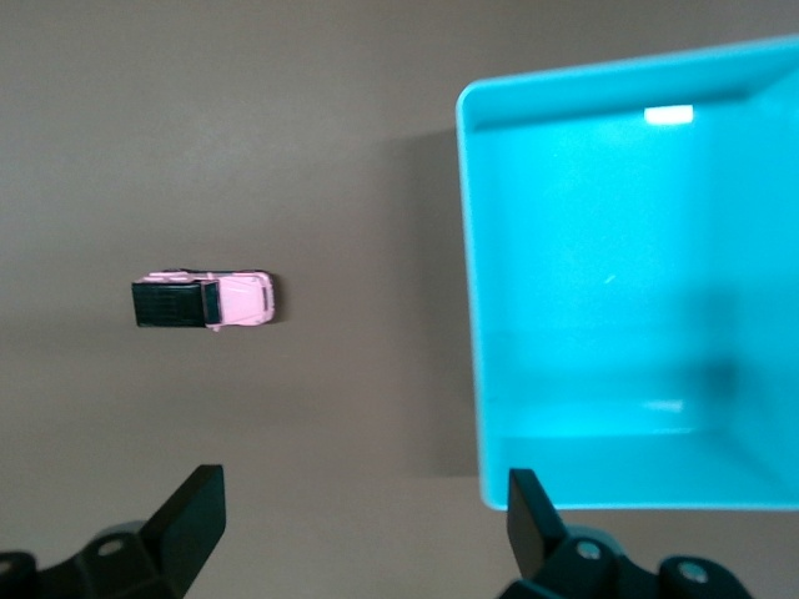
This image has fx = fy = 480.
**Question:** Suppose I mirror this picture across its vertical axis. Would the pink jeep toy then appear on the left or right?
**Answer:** right

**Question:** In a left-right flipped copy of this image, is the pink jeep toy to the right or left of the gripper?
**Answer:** right

